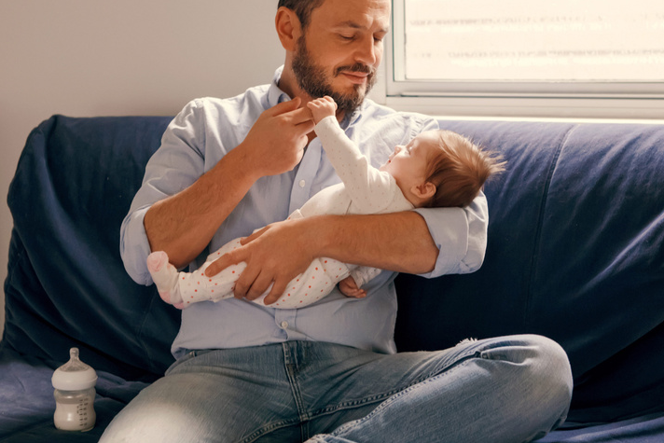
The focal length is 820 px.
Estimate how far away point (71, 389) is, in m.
1.595
